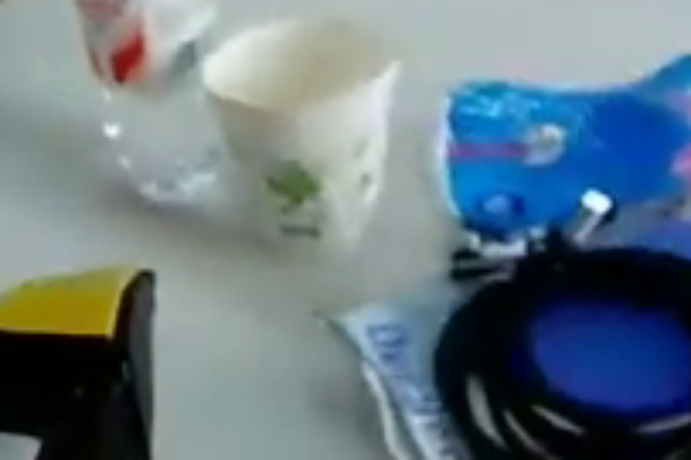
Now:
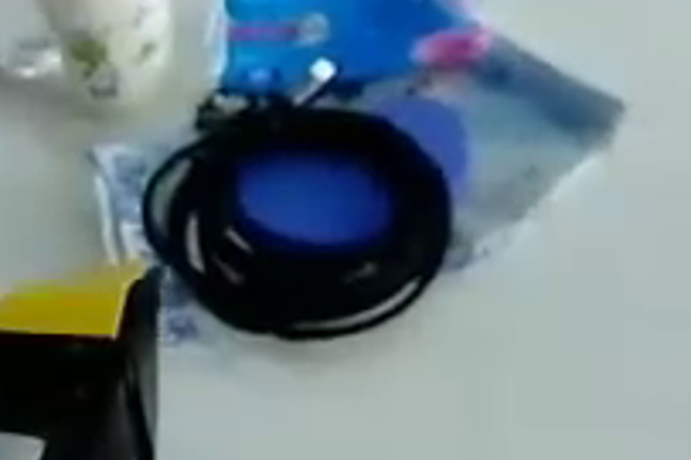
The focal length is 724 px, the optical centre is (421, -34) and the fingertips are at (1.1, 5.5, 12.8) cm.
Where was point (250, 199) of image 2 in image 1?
[547, 365]
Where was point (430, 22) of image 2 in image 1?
[675, 133]
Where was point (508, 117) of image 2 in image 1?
out of view
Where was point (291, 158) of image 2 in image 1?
[580, 311]
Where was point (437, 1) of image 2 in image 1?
[675, 109]
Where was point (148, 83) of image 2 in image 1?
[363, 219]
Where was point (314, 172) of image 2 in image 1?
[610, 325]
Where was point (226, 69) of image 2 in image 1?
[456, 199]
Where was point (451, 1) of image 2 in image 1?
[690, 109]
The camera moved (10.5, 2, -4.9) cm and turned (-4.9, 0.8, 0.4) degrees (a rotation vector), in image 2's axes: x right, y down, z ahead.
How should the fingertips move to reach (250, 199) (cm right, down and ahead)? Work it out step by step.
Match in image 1: (547, 365)
Lens distortion: too large to triangulate
Depth by eye ≈ 26.6 cm
Right of the camera ≈ -6.7 cm
Down from the camera ≈ 9.1 cm
From the fingertips = (right, down, depth) - fingertips = (-6.7, 9.1, 26.6) - (1.1, 5.5, 12.8) = (-7.8, 3.6, 13.8) cm
Between the fingers? no
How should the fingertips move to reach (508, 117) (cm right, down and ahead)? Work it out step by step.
Match in image 1: out of view, so can't triangulate
Depth by eye ≈ 31.5 cm
Right of the camera ≈ 3.9 cm
Down from the camera ≈ 6.7 cm
From the fingertips = (right, down, depth) - fingertips = (3.9, 6.7, 31.5) - (1.1, 5.5, 12.8) = (2.8, 1.2, 18.7) cm
Between the fingers? no
